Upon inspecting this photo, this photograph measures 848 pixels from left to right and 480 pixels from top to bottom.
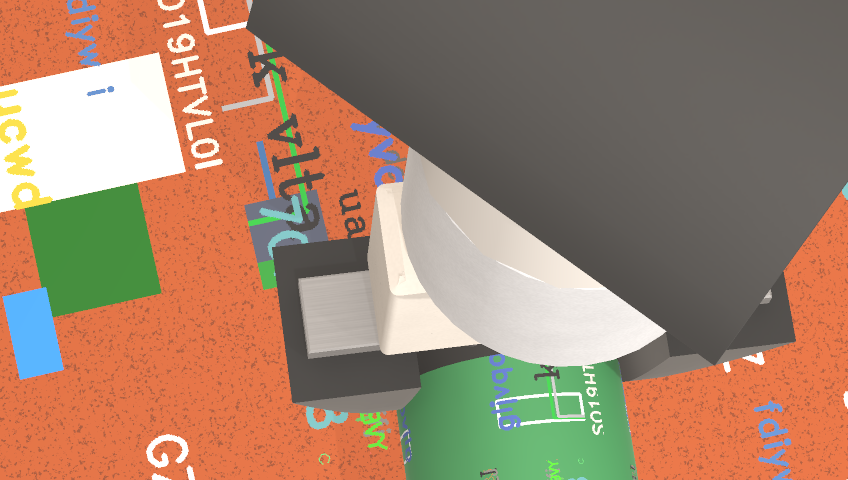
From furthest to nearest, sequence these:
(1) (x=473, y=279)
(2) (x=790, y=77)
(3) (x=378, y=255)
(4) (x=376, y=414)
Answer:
(4) (x=376, y=414)
(3) (x=378, y=255)
(1) (x=473, y=279)
(2) (x=790, y=77)

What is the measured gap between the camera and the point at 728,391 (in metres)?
1.033

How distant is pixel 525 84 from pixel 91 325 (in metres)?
0.514

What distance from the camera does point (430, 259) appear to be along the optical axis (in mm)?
670

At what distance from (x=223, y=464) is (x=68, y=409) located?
5.3cm

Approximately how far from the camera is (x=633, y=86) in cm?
52.7

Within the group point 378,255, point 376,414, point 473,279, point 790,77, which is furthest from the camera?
point 376,414

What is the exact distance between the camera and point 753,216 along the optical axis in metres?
0.527

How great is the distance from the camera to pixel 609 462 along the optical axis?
81.2 cm

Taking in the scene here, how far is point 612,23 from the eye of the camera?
20.71 inches

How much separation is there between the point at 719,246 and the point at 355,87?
2.86 inches

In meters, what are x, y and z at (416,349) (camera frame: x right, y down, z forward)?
(-0.002, 0.026, 0.745)

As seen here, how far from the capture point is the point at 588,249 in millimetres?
552

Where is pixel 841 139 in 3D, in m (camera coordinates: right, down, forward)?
(0.068, -0.016, 0.520)

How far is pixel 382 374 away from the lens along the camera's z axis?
29.69 inches

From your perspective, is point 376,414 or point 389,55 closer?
point 389,55

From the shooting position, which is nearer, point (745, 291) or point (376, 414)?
point (745, 291)

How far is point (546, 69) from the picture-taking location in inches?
20.90

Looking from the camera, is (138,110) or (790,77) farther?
(138,110)

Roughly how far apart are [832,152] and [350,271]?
0.838 ft

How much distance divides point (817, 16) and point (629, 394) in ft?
1.692

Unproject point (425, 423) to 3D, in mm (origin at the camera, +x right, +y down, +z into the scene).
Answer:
(0, 47, 817)
